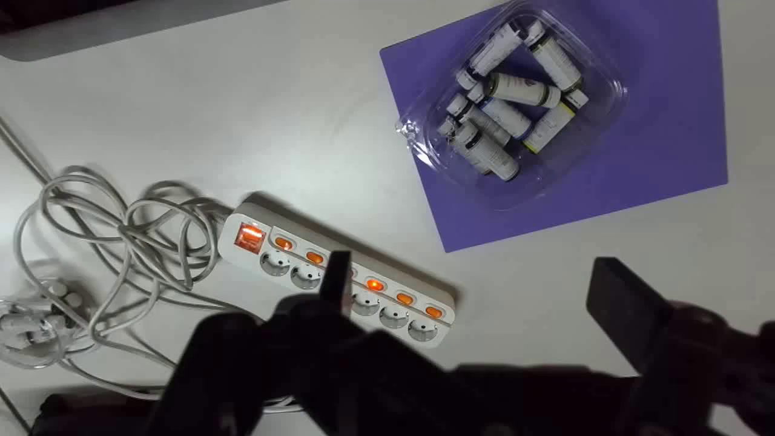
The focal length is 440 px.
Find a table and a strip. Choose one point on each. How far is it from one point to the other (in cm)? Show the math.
Table: at (339, 175), depth ≈ 54.6 cm
Strip: at (387, 277), depth ≈ 56.4 cm
Difference across the image ≈ 14.0 cm
Depth difference = 56.4 − 54.6 = 1.8 cm
Straight-line distance = √(difference across the image² + depth difference²) = √(14.0² + 1.8²) = 14.1 cm
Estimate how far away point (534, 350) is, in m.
0.635
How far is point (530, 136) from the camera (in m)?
0.478
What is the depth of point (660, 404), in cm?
7.6
